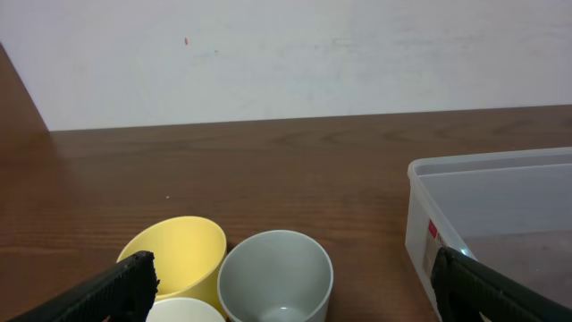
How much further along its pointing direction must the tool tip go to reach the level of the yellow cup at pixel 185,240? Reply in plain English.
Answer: Only counting the approach direction, the yellow cup at pixel 185,240 is forward of the fingertip plane by 12.6 cm.
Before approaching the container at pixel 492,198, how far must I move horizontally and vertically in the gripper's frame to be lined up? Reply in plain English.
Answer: The in-plane displacement from the gripper axis to the container at pixel 492,198 amounts to 20.5 cm right and 8.9 cm down.
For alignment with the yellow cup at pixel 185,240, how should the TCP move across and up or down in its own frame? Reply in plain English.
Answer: The alignment correction needed for the yellow cup at pixel 185,240 in the end effector's frame is 9.0 cm left and 10.1 cm down.
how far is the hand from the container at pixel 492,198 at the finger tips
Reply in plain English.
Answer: The distance from the fingertips to the container at pixel 492,198 is 28.4 cm.
